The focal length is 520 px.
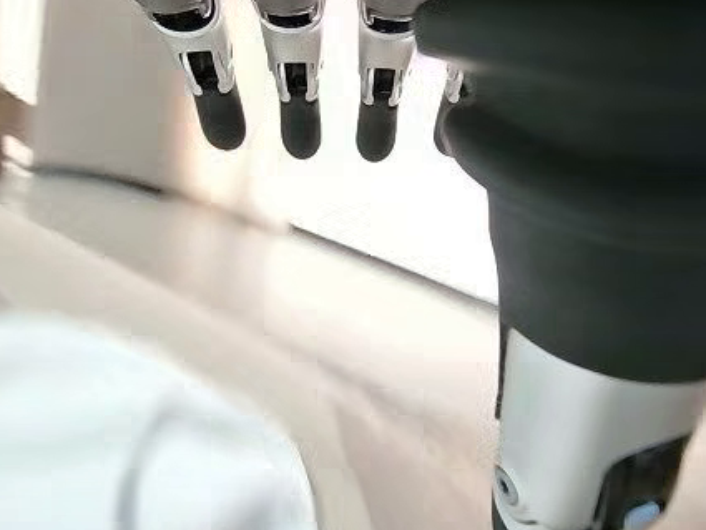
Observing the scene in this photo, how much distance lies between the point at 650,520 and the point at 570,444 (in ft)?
0.064

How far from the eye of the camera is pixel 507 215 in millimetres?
62

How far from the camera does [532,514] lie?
77 mm

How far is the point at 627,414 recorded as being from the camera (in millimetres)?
65

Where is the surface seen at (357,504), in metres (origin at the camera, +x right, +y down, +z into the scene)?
(0.002, 0.094, 0.204)

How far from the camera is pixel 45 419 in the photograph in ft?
0.577

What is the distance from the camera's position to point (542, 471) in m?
0.074

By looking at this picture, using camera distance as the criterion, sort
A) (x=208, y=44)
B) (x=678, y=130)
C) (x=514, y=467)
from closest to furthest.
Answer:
(x=678, y=130)
(x=514, y=467)
(x=208, y=44)

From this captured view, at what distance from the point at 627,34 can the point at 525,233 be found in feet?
0.075

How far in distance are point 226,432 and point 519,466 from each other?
0.151 m

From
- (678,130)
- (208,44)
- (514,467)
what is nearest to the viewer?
(678,130)

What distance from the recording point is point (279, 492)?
188 millimetres

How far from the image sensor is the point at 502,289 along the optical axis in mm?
70

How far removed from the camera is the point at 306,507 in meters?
0.187

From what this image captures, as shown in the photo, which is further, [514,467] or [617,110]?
[514,467]

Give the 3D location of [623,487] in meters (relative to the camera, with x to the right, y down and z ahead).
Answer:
(0.036, 0.030, 0.071)

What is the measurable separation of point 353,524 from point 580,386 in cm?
15.5

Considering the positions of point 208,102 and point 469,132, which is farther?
point 208,102

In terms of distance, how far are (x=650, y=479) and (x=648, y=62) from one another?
54mm

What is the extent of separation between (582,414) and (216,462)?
0.506ft

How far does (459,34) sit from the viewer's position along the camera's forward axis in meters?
0.056

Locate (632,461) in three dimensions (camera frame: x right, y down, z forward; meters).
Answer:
(0.036, 0.025, 0.069)
